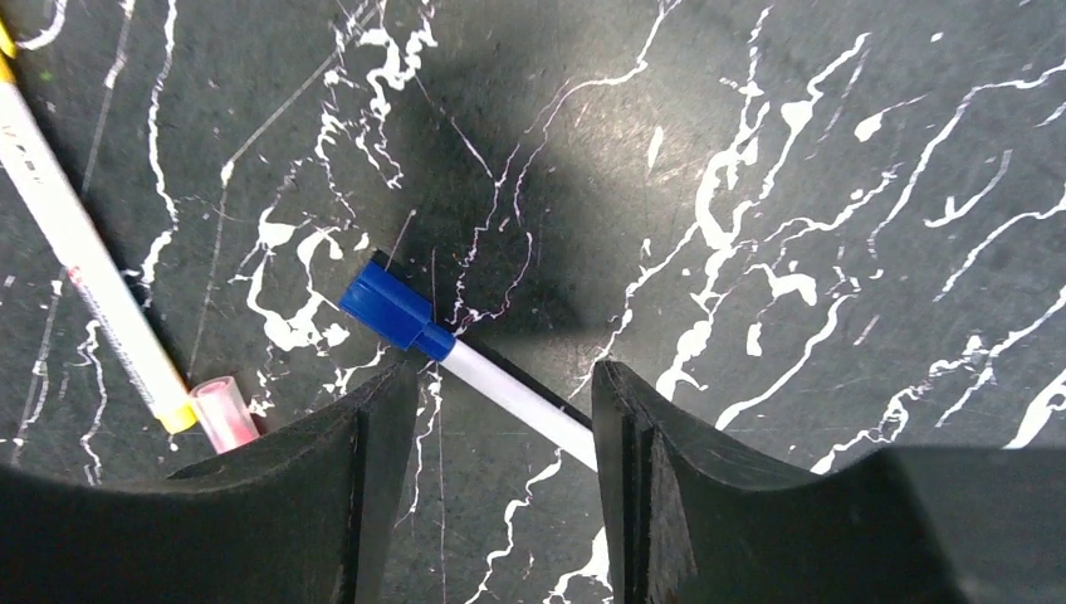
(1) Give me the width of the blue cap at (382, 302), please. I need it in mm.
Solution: 15
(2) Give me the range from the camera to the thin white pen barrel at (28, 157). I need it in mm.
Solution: 133
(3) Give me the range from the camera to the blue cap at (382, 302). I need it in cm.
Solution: 14.9
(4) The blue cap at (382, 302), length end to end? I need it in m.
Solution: 0.033
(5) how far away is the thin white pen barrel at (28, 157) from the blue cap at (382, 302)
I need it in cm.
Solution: 9.2
